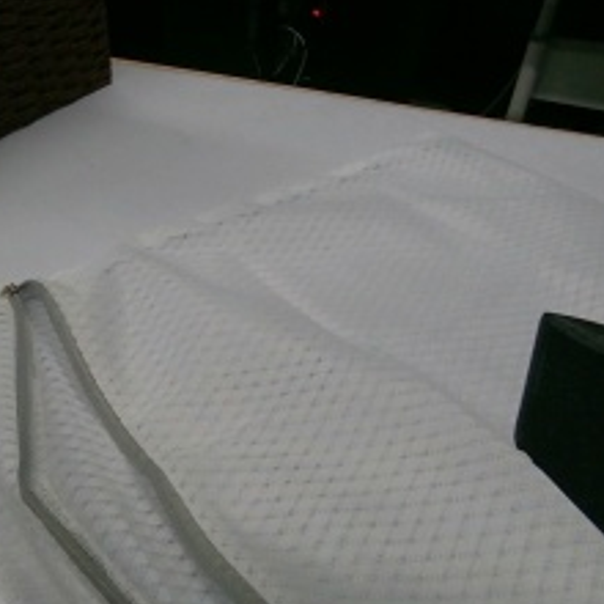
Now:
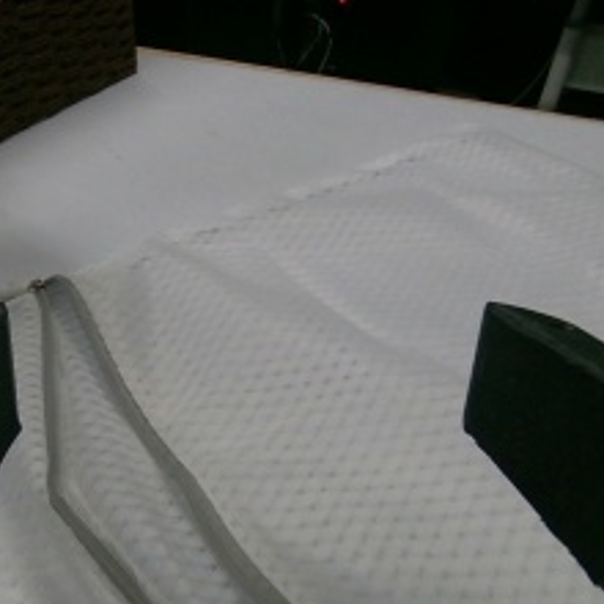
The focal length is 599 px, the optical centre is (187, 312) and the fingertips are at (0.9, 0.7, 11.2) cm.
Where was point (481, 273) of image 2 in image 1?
[442, 274]
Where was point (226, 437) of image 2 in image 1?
[195, 434]
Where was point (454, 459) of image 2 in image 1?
[414, 452]
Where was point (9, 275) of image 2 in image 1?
out of view
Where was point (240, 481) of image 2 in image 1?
[209, 475]
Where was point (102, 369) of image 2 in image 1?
[75, 370]
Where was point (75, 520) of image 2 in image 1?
[45, 512]
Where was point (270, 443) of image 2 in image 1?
[238, 438]
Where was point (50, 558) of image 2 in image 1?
[22, 553]
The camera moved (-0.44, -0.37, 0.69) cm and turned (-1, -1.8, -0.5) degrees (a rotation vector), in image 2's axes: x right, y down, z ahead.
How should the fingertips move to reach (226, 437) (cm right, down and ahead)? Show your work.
Same point in image 1: (195, 434)
Lens distortion: small
Without the rotation = (195, 434) rotated by (1, 1.8, 0.5) degrees = (213, 423)
Disparity in y = 423 - 437 = -14 px
Pixels from centre = 423 - 312 = 111 px
Depth = (focal length * move down - pixels from centre * move ahead) / disparity = (599 * (-0.37) - 111 * 0.69) / (-14) = (-221.63 - 76.59) / (-14) = -298.22 / (-14) = 21.3 cm
Right of the camera = (x - centre x) * depth / focal length = (226 - 187) * 21.3 / 599 = 1.4 cm
Down from the camera = (y - centre y) * depth / focal length = (437 - 312) * 21.3 / 599 = 4.4 cm
Offset = (right, down, depth) - fingertips = (1.4, 4.4, 21.3) - (0.9, 0.7, 11.2) = (0.5, 3.7, 10.1) cm
Would the fingertips close on that exact spot? no
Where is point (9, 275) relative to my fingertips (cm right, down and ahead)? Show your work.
Same point in image 1: out of view, so can't triangulate
Estimated depth ~ 30.7 cm
Right of the camera = (x - centre x) * depth / focal length = (9 - 187) * 30.7 / 599 = -9.1 cm
Down from the camera = (y - centre y) * depth / focal length = (275 - 312) * 30.7 / 599 = -1.9 cm
Offset = (right, down, depth) - fingertips = (-9.1, -1.9, 30.7) - (0.9, 0.7, 11.2) = (-10.0, -2.6, 19.5) cm
Would the fingertips close on that exact spot? no
